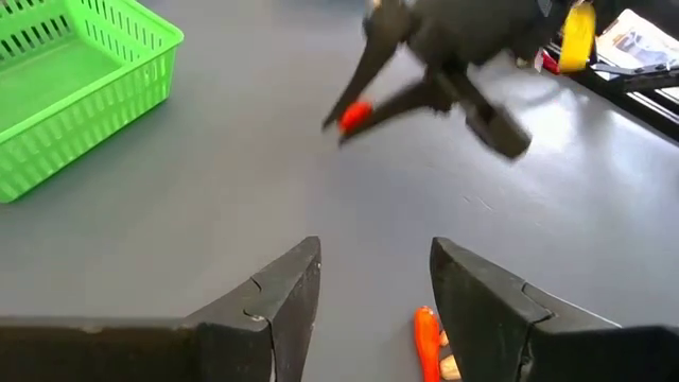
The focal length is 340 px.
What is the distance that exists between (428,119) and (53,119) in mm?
290

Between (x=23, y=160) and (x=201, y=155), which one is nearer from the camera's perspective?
(x=23, y=160)

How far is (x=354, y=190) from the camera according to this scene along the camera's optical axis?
0.902 feet

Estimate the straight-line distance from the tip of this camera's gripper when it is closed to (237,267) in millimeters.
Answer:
138

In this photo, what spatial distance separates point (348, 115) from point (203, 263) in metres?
0.136

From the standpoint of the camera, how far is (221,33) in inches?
12.68

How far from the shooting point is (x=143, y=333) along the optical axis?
1.36 inches

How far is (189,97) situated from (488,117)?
0.738ft

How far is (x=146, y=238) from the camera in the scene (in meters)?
0.213

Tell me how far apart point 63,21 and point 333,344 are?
0.305 m

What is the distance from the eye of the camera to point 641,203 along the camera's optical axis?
0.371 meters

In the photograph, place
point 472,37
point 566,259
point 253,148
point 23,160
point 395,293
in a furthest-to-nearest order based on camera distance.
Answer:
point 566,259
point 253,148
point 395,293
point 23,160
point 472,37

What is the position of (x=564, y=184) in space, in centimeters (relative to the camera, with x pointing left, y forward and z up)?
(-22.9, 35.2, 1.1)

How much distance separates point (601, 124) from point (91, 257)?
21.29 inches

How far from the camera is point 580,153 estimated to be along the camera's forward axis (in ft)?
1.267

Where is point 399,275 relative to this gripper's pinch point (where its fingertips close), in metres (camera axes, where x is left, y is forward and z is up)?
(-0.031, 0.139, -0.039)

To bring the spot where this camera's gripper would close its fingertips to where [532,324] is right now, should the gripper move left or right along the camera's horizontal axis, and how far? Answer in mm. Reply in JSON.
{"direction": "right", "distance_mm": 23}

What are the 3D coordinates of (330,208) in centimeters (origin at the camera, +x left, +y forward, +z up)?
(0.9, 26.1, -1.1)

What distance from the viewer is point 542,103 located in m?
0.416

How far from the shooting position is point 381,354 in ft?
0.713

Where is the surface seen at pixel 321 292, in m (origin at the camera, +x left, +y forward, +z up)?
(0.014, 0.227, -0.065)

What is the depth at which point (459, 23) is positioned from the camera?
0.166m

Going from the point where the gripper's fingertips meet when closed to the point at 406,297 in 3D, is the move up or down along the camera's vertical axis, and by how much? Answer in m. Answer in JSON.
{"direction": "down", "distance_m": 0.054}

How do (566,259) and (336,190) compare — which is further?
(566,259)

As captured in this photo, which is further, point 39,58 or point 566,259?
point 566,259

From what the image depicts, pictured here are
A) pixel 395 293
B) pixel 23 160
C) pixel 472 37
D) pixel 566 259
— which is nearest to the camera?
pixel 472 37

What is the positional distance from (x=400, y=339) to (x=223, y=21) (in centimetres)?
32.3
